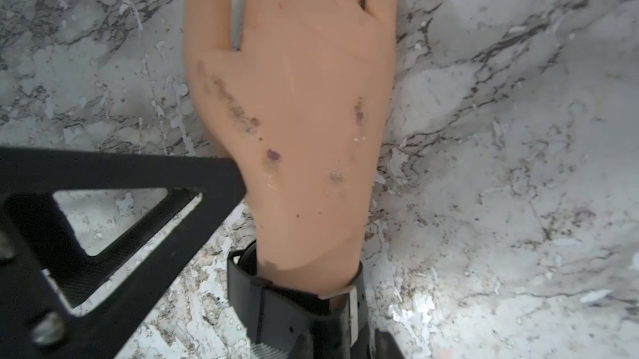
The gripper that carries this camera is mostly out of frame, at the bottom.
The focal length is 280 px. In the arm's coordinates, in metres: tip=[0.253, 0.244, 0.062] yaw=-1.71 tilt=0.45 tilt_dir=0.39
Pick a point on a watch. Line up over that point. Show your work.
Watch: pixel (279, 313)
Going straight down, the gripper lands at: (343, 340)
Error right in the image ≈ -0.026 m
Error up in the image ≈ 0.005 m
Image right, in the arm's axes = (cos(yaw), sin(yaw)) = (cos(-1.71), sin(-1.71)) = (-0.139, -0.990)
Image up, in the arm's axes = (-sin(yaw), cos(yaw)) = (0.990, -0.139)
Move = error right × image right + error up × image up = -0.026 × (-0.139, -0.990) + 0.005 × (0.990, -0.139) = (0.009, 0.025) m
Target = tip + move = (0.253, 0.244) + (0.009, 0.025) = (0.262, 0.269) m
Length of the move = √(0.009² + 0.025²) = 0.027 m
Lined up already (within 0.02 m)? 0.027 ≥ 0.02, so no
